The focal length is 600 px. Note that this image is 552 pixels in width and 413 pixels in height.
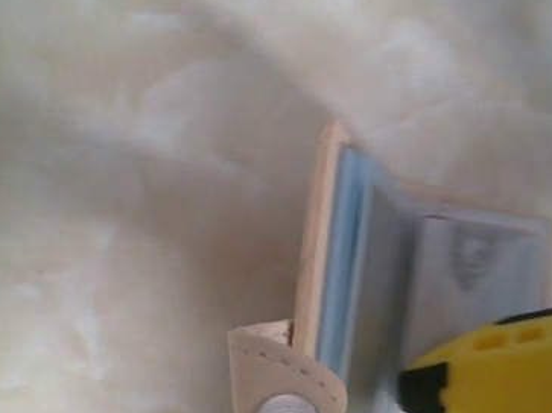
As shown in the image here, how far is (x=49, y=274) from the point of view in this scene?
138 millimetres

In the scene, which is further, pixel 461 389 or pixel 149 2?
pixel 461 389

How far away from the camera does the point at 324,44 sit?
0.591 feet

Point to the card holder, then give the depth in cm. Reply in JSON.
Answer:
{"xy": [400, 258], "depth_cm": 18.8}

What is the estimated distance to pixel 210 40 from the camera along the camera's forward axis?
0.528 feet

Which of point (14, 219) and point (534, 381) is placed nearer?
point (14, 219)

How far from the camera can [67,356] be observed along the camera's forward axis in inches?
5.50

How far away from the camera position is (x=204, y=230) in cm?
15.9

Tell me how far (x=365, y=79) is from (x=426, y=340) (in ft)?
0.279

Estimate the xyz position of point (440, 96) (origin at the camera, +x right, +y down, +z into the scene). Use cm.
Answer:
(5.5, -3.7, 20.5)

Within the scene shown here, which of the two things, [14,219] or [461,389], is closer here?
[14,219]

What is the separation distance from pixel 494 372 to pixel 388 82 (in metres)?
0.094

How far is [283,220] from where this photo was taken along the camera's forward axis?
172 mm

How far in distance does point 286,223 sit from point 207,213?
0.082 feet

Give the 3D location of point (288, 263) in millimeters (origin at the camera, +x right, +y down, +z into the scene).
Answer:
(4, 17, 173)

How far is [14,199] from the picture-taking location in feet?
0.442

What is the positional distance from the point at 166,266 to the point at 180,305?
0.037 feet

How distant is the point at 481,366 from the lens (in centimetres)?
17.0
